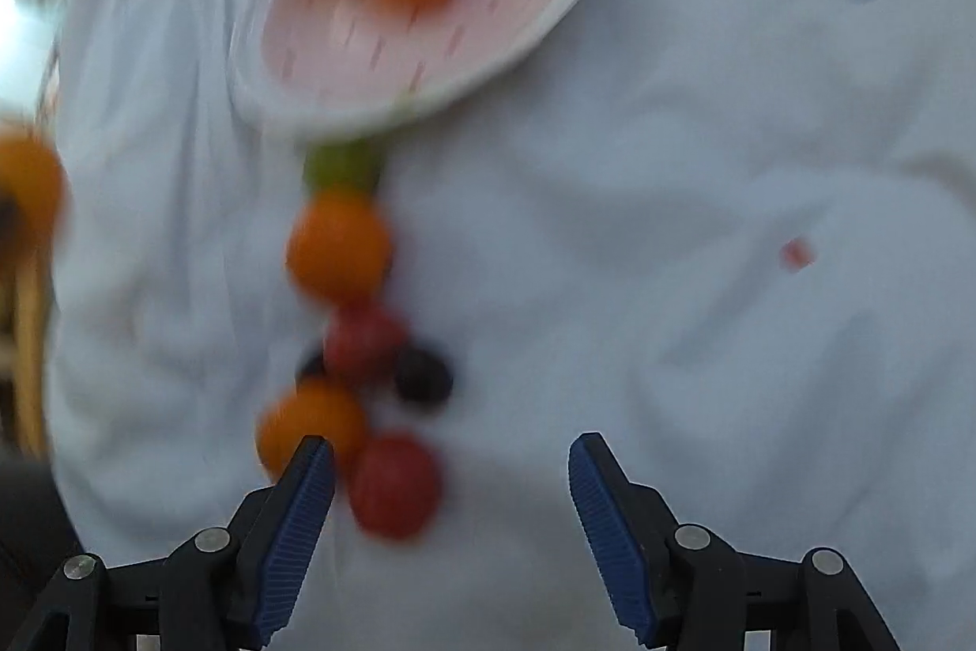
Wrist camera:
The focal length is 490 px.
The red fruit at (396, 486) is how far from the green fruit at (341, 166)? A rough figure will do. Don't use digits.
Answer:
twelve centimetres
2 centimetres wide hole, the red fruit at (396, 486) pass or not
Reply YES or NO.
Answer:
NO
what's the real distance the plate at (550, 0) to the tangerine at (338, 245)
A rough figure will do. Don't use digits.
Answer:
thirteen centimetres
